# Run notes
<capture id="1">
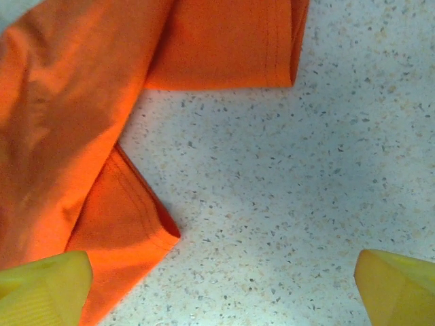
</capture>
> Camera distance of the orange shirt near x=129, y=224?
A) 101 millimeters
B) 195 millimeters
B
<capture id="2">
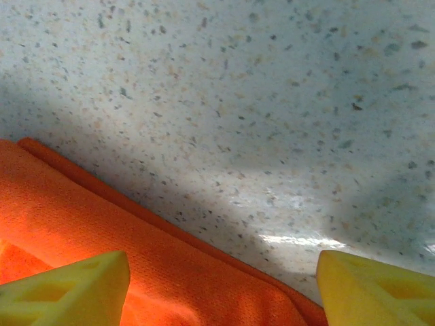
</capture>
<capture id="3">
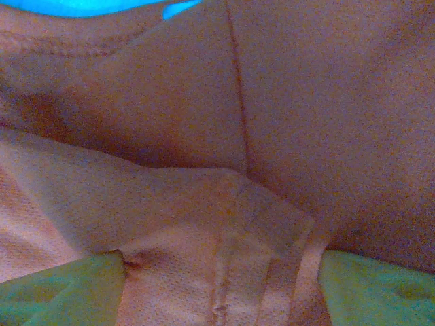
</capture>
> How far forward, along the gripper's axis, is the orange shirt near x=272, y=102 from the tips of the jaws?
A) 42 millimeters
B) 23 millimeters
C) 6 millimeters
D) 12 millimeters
B
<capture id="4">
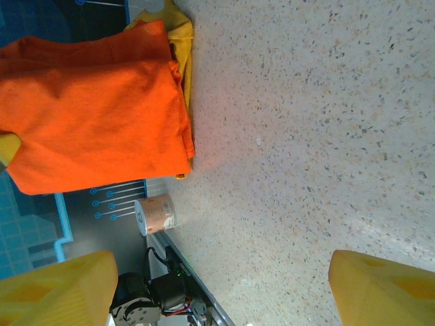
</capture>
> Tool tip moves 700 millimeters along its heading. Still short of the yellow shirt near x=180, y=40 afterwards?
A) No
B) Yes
A
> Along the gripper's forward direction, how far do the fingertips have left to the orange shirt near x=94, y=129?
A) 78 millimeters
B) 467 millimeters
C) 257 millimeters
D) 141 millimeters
C
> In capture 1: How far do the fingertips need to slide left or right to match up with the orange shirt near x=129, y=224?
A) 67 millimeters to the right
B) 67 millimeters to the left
B
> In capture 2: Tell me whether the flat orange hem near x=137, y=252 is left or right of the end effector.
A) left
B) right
A
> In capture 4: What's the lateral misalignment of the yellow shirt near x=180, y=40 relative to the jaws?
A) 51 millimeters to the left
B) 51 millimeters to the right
A
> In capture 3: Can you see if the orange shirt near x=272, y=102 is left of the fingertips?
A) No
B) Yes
A
